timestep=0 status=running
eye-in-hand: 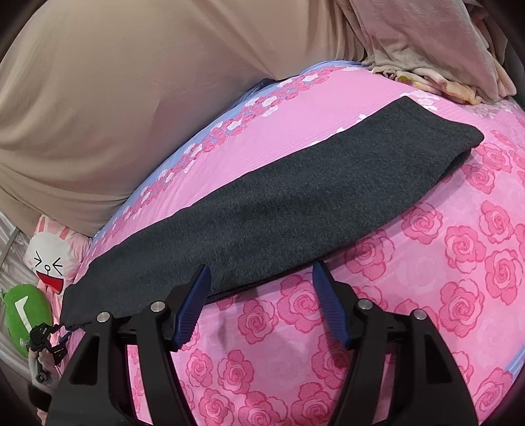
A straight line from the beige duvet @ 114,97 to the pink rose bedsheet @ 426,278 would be 603 millimetres long.
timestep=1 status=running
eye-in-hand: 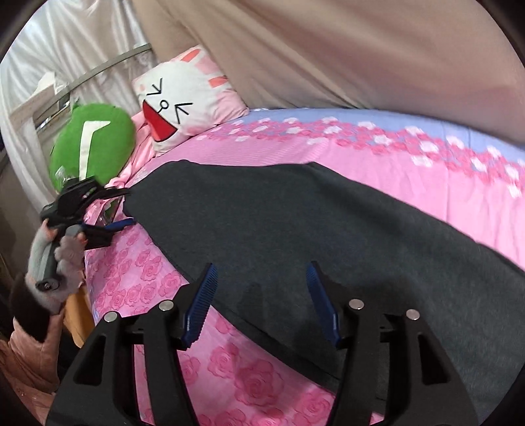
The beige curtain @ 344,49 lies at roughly 279 millimetres from the camera.
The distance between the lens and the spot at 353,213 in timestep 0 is 128 millimetres.
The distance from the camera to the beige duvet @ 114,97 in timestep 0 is 330 millimetres.
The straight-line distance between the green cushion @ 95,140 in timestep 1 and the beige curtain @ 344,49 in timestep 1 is 730 millimetres.
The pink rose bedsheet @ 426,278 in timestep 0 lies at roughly 81 millimetres from the camera.
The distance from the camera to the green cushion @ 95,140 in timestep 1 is 452 millimetres.
